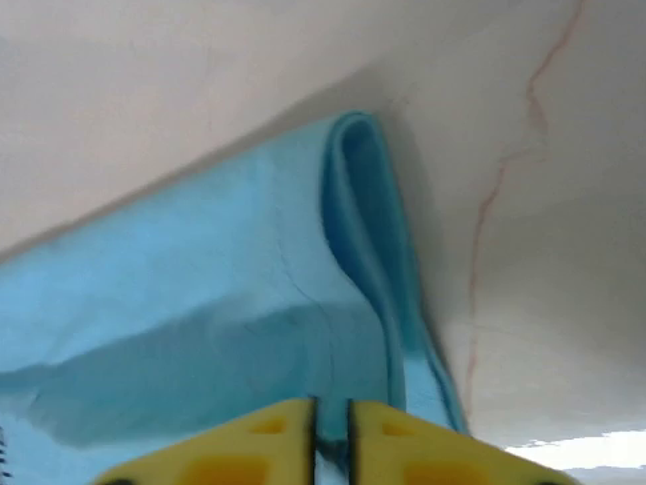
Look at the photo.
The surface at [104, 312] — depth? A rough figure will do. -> ~21 centimetres.
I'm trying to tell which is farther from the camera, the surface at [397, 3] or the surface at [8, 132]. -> The surface at [8, 132].
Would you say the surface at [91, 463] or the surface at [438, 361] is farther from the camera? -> The surface at [91, 463].
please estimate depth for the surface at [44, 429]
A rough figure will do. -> ~27 centimetres.
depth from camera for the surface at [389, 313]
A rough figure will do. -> ~12 centimetres.
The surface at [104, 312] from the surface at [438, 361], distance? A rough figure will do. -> ~14 centimetres.
